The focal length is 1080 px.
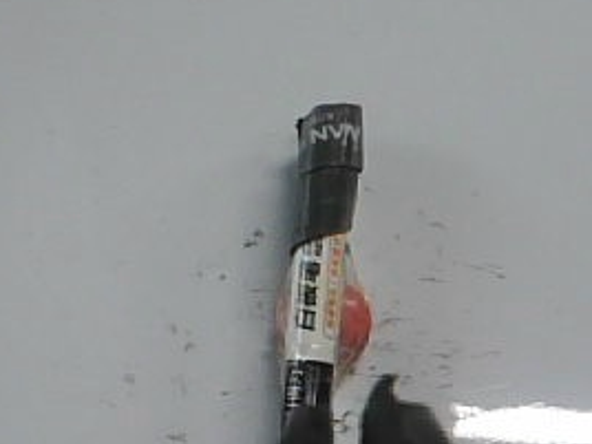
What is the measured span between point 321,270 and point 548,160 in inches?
3.50

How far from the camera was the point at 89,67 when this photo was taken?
0.369 m

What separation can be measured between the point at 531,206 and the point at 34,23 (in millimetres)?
177

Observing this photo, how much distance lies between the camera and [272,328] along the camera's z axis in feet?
1.128

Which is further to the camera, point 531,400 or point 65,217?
point 65,217

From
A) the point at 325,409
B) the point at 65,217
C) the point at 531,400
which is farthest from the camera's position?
the point at 65,217

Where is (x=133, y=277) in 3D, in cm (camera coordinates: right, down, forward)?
(-5.2, 1.8, 35.1)

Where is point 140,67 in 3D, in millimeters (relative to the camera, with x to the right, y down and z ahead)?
(-52, -52, 367)

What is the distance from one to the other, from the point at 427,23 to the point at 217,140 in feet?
0.266

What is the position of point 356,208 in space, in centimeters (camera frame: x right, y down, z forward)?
(2.0, -0.4, 35.1)

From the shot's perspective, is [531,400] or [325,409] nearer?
[325,409]

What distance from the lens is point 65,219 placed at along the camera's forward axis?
357mm

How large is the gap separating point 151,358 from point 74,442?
3.4 cm

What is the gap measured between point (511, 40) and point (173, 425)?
0.168 meters

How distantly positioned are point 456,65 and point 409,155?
0.035 m

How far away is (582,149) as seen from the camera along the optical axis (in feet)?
1.154

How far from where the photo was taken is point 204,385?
341 millimetres

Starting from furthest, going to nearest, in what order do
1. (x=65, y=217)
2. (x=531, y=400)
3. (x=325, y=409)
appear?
(x=65, y=217), (x=531, y=400), (x=325, y=409)

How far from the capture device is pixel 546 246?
0.345 metres

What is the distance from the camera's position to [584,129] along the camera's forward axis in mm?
353

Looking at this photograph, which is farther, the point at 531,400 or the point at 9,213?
the point at 9,213

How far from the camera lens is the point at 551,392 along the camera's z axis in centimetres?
33.3

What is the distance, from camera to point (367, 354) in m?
0.340
